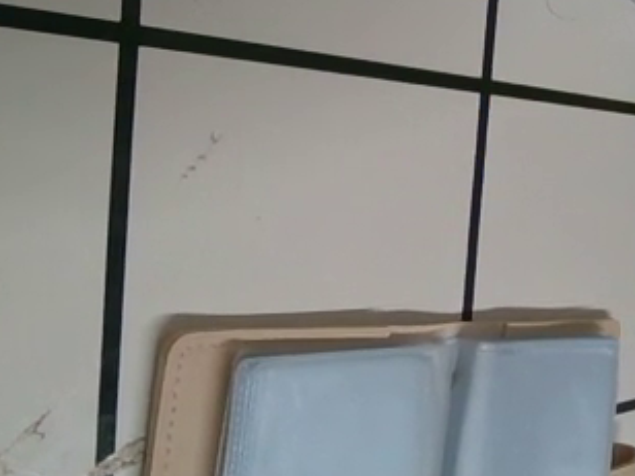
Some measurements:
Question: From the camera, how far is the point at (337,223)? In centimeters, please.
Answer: approx. 19.1 centimeters

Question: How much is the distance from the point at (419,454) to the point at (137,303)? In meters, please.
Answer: approx. 0.083 meters

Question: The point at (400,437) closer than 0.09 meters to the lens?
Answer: no

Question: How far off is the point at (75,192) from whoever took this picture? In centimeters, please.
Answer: approx. 15.5 centimeters

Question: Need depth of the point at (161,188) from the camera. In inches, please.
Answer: approx. 6.5 inches

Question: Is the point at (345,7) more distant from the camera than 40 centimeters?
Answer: no

